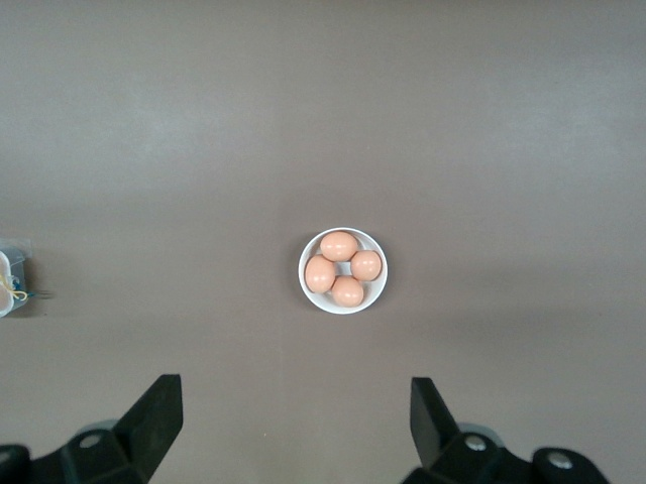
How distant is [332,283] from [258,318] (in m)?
0.13

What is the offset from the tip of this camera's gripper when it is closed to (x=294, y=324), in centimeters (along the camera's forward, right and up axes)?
(42.3, -3.6, -6.1)

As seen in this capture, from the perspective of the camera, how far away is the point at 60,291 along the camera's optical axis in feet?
1.93

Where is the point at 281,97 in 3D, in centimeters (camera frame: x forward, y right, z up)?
(53.4, -6.1, 20.1)

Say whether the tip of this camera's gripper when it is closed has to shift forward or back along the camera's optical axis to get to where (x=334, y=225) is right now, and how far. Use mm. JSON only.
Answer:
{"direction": "forward", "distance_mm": 397}

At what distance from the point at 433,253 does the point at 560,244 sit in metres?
0.18

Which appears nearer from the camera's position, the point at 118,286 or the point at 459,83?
the point at 459,83

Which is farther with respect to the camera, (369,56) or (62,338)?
(62,338)

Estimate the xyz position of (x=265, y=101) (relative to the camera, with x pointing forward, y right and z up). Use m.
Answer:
(0.535, -0.082, 0.196)

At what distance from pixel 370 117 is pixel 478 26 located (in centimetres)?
18.3

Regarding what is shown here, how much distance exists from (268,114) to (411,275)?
0.30m

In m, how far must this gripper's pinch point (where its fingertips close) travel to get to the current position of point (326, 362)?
0.45

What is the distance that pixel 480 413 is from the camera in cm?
60.0

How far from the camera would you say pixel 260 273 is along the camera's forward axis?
1.888 feet

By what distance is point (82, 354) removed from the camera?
0.60m

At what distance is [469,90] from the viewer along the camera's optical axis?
1.724ft

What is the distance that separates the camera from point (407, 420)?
60.6 centimetres

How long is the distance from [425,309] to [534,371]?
0.642 ft

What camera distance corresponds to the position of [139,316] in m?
0.59

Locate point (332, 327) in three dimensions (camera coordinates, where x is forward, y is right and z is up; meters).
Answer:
(0.586, 0.011, -0.125)

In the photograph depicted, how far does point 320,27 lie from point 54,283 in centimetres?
54.0

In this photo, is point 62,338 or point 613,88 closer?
point 613,88

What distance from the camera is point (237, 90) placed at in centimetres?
53.4

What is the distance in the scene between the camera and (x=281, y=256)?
1.871 feet

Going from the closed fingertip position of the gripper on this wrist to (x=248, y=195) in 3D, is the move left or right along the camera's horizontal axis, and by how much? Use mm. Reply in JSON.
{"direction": "left", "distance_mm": 98}
